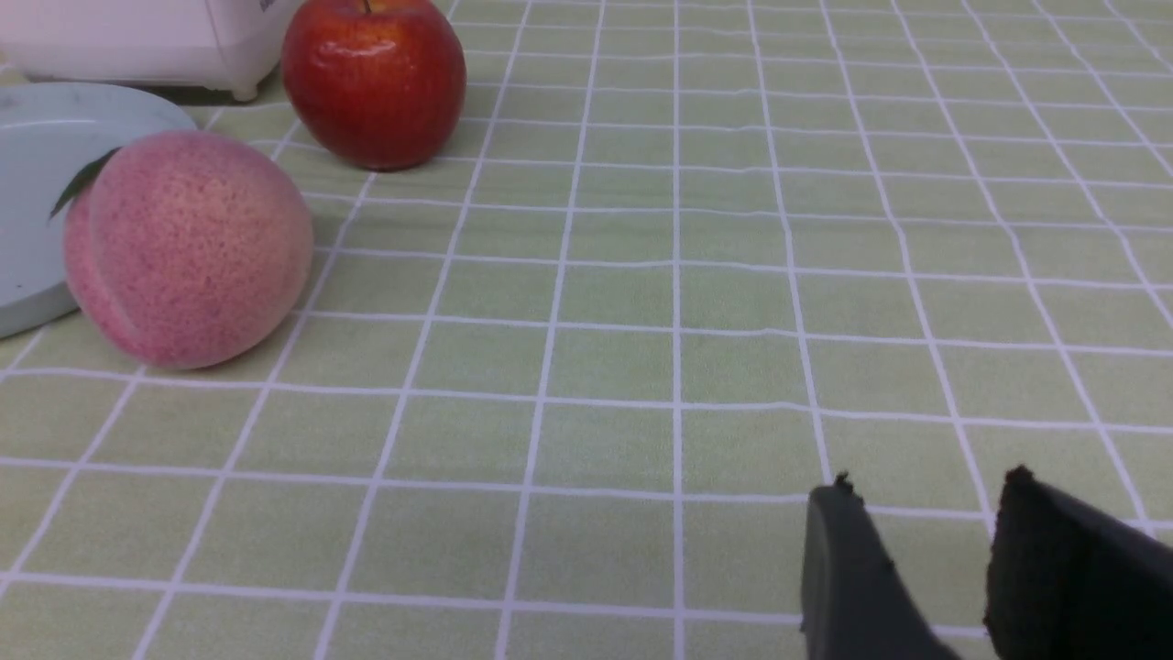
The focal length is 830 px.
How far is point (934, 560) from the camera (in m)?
0.245
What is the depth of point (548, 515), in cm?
25.6
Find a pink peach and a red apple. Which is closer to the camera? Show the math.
Pink peach: pixel (189, 225), depth ~ 25.9 cm
Red apple: pixel (372, 51), depth ~ 34.7 cm
Compare the depths: 25.9 < 34.7
Closer to the camera: pink peach
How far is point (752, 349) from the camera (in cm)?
31.0
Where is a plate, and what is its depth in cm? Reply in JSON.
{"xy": [67, 120], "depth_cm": 41.3}
